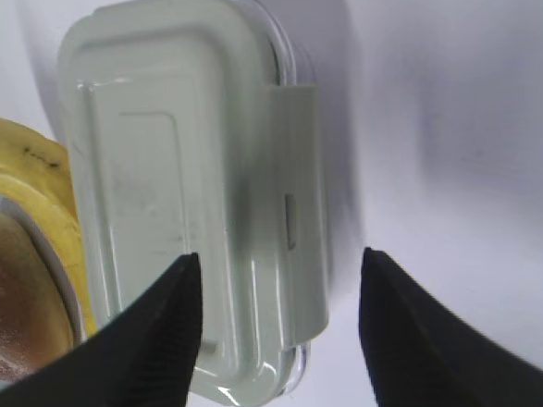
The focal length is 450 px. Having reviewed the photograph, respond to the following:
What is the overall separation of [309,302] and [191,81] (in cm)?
8.5

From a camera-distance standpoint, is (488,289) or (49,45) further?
(49,45)

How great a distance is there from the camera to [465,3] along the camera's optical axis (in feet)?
0.491

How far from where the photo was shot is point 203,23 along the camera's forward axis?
140 millimetres

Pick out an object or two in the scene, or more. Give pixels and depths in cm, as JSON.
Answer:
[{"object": "lunch box", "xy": [184, 195], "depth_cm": 15.9}]

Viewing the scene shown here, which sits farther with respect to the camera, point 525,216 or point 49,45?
point 49,45

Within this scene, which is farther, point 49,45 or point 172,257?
point 49,45

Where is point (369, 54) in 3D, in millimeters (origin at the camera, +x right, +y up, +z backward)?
(37, 57, -171)

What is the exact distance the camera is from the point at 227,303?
158mm

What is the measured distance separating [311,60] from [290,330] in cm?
10.7

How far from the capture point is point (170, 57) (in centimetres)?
14.8

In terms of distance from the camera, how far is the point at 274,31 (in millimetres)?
141

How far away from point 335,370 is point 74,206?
15.8cm

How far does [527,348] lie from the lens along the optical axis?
16.4 cm

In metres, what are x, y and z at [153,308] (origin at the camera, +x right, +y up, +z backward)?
(-0.023, -0.020, -0.090)

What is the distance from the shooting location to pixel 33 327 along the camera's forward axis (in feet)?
0.968

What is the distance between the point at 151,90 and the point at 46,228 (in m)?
0.139

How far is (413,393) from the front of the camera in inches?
3.14
